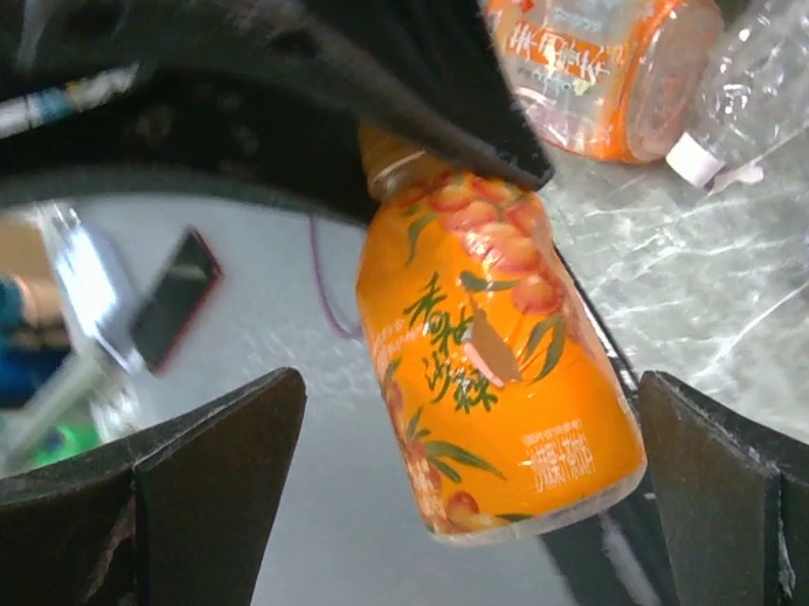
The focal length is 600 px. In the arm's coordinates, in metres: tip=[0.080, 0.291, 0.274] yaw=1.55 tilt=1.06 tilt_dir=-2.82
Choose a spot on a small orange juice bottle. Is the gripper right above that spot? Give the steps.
Small orange juice bottle: at (518, 432)
Where the gripper would land: (471, 382)
Error right in the picture ≈ 0.019 m
Error up in the picture ≈ -0.010 m
Picture right, in the arm's axes = (cos(yaw), sin(yaw)) = (cos(1.55), sin(1.55)) = (0.021, 1.000)
Picture up, in the arm's axes = (-sin(yaw), cos(yaw)) = (-1.000, 0.021)
Move = error right * picture right + error up * picture up = 0.019 * (0.021, 1.000) + (-0.010) * (-1.000, 0.021) = (0.010, 0.019) m
New position = tip + move = (0.080, 0.291) + (0.010, 0.019) = (0.090, 0.310) m
Length of the move = sqrt(0.010^2 + 0.019^2) = 0.021 m
Lined up (within 0.02 m)? 0.021 >= 0.02, so no
